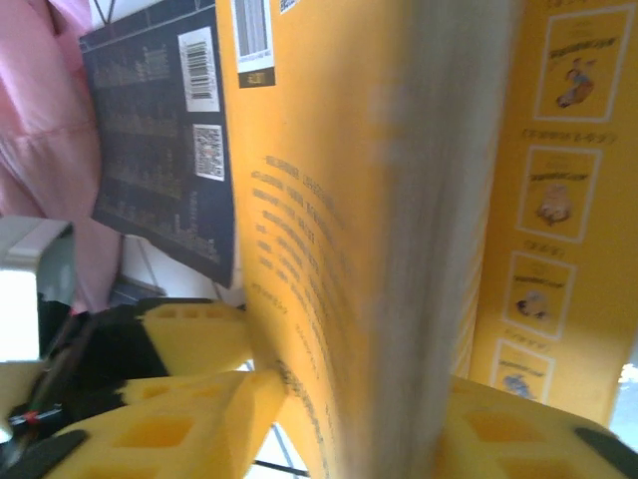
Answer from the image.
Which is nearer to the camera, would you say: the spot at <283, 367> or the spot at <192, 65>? the spot at <283, 367>
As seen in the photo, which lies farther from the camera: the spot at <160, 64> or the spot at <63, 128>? the spot at <63, 128>
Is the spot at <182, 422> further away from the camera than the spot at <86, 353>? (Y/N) N
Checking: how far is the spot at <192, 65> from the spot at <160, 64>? around 3.4 centimeters
